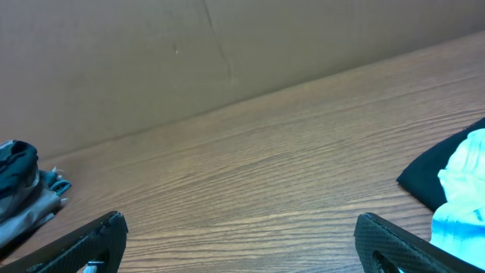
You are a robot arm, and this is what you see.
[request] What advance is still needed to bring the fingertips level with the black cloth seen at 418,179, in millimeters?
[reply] 150
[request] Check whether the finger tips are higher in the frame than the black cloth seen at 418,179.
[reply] No
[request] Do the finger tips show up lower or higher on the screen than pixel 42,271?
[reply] Higher
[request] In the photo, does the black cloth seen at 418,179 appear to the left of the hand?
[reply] No
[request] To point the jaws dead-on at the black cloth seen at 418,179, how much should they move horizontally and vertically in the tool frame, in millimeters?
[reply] right 193 / down 82
